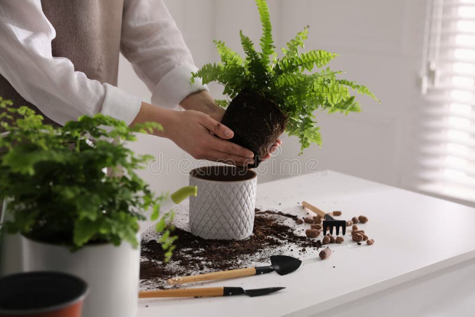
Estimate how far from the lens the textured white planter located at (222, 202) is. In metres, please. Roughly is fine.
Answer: 1.5 m
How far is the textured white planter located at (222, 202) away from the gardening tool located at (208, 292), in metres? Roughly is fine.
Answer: 0.2 m
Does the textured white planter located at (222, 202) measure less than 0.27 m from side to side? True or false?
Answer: True
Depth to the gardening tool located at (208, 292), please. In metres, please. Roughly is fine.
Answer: 1.3 m
